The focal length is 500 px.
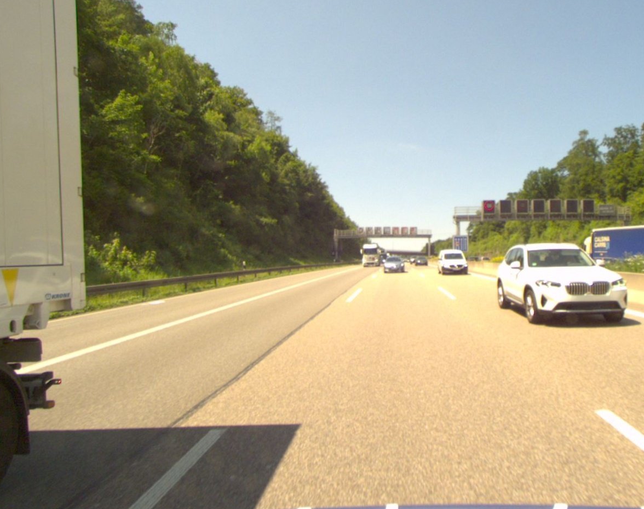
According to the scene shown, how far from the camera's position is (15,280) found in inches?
148

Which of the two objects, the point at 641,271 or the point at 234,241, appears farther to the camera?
the point at 234,241

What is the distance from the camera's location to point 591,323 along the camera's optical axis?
9.98 m

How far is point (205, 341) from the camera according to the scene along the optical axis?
409 inches

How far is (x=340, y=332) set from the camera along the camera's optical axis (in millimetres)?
10571

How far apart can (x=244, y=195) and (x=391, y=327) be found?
6046 cm

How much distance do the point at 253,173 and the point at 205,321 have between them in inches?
2194

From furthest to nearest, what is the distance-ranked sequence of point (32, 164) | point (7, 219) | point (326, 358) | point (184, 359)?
point (184, 359), point (326, 358), point (32, 164), point (7, 219)

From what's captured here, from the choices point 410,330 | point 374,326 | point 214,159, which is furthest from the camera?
point 214,159

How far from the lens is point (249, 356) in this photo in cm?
865

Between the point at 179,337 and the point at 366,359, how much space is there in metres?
4.89

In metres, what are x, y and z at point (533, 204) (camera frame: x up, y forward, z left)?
(5.71, 54.35, -24.76)

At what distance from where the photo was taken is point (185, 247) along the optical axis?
36.5 m

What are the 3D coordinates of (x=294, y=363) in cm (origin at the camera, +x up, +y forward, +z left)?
(-169, 785, 33)

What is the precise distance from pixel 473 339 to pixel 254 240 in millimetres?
51429

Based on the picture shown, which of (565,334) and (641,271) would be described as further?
(641,271)

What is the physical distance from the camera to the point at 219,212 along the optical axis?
189 feet

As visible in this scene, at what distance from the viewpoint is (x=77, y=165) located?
14.6 ft

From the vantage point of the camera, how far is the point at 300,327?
11.6m

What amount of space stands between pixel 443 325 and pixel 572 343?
126 inches

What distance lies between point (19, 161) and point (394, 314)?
1059 centimetres

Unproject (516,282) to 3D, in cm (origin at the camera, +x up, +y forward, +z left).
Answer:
(-67, 1099, -457)
